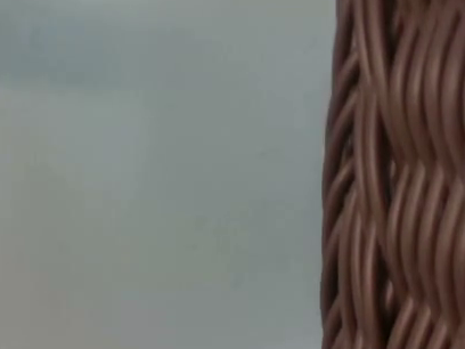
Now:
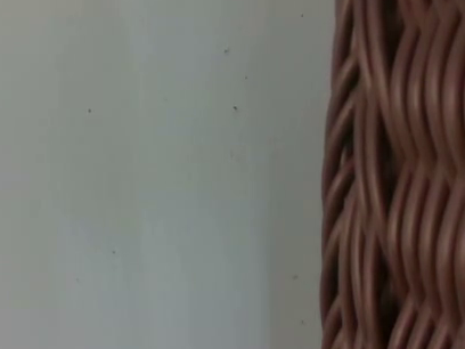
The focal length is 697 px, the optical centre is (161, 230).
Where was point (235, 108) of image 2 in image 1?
out of view
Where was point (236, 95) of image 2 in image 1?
out of view
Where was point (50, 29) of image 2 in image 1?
out of view
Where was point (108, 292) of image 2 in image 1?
out of view
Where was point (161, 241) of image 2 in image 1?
out of view
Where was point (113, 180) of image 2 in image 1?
out of view
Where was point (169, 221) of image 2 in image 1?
out of view
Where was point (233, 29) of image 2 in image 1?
out of view
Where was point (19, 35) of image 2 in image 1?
out of view
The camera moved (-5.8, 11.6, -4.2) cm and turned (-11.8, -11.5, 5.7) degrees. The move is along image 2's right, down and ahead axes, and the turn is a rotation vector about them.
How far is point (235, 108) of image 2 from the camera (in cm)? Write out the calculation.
Same point in image 1: out of view, so can't triangulate
Depth ≈ 26.4 cm
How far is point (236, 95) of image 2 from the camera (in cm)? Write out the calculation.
Same point in image 1: out of view, so can't triangulate
Depth ≈ 26.3 cm
